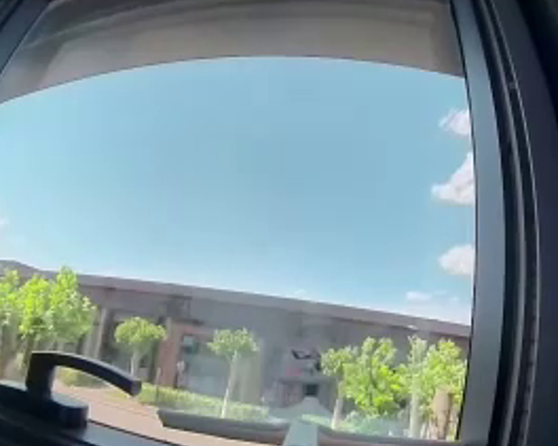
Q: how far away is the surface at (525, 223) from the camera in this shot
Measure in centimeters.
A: about 20.0 cm
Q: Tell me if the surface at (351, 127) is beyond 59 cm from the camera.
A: no
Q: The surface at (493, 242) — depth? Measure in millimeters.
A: about 230 mm
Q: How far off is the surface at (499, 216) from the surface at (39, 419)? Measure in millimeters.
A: about 431 mm
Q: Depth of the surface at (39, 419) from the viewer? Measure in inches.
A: about 8.2 in
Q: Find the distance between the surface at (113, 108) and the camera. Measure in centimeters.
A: about 43.2 cm
